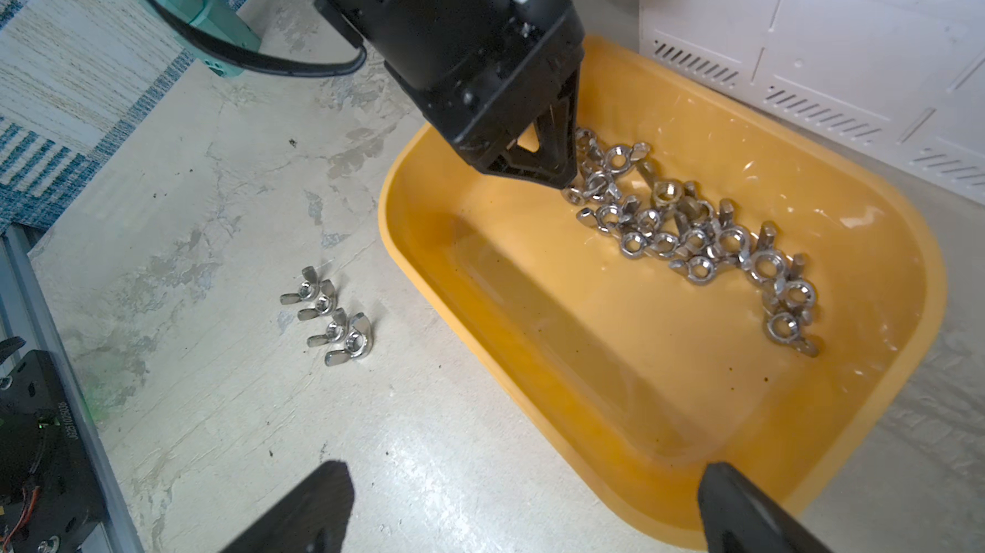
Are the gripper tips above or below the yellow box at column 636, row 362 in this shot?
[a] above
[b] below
[b]
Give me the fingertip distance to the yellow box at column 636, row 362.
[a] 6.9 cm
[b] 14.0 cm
[b]
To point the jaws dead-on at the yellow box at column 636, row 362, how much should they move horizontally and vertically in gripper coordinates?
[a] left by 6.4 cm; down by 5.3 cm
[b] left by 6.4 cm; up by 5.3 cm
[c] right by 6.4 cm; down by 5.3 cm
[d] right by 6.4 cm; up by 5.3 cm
[c]
